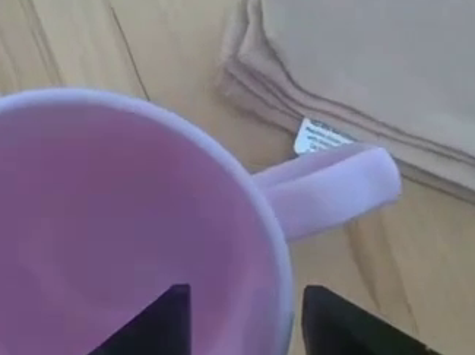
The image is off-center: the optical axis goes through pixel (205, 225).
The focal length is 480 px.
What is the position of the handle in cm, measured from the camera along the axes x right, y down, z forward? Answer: [2.8, -0.6, 10.5]
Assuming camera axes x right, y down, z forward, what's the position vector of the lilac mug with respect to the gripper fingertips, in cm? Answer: [-5.7, -0.7, 4.1]
